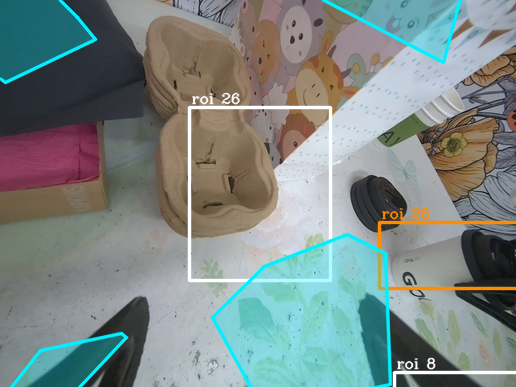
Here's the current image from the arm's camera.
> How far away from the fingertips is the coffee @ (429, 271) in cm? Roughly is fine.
about 32 cm
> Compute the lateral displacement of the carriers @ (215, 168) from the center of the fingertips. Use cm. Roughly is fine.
4 cm left
